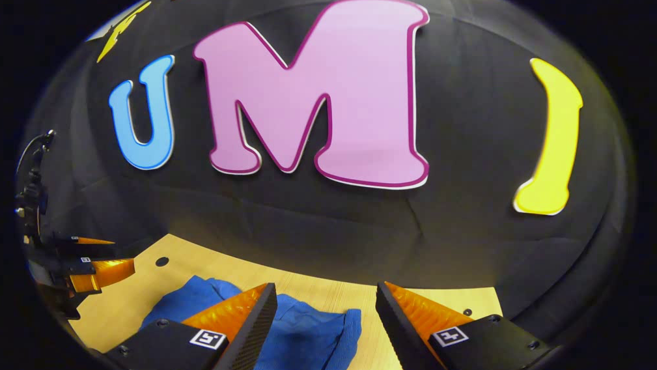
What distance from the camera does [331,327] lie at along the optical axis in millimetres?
310

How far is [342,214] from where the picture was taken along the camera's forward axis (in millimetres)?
354

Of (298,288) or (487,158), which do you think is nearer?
(487,158)

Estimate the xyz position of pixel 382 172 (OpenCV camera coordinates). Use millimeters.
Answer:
(76, -20, 288)

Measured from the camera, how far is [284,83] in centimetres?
24.9

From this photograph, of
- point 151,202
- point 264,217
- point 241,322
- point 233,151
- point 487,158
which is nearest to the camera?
point 241,322

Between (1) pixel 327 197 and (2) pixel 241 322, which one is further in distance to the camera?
(1) pixel 327 197

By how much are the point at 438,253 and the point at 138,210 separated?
1001 millimetres

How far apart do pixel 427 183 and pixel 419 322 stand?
25.2 centimetres

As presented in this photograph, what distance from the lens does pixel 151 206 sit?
508 millimetres

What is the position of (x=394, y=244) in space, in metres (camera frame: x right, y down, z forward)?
(0.128, 0.126, 0.366)

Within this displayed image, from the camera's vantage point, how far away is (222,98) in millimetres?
276

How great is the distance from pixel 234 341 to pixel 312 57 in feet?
1.04

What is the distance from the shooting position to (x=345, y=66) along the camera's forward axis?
0.742 feet

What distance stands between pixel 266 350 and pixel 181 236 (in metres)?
0.51

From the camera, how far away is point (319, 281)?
1.482 ft

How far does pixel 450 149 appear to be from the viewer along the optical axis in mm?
264

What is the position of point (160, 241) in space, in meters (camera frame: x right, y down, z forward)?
(-0.617, 0.220, 0.554)

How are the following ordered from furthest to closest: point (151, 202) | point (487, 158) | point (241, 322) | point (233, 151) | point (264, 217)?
point (151, 202) → point (264, 217) → point (233, 151) → point (487, 158) → point (241, 322)

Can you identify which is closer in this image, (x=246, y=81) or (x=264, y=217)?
(x=246, y=81)

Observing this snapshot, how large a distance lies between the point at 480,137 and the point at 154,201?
0.83 m

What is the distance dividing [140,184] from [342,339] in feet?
2.42

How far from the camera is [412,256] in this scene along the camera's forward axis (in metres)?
0.38
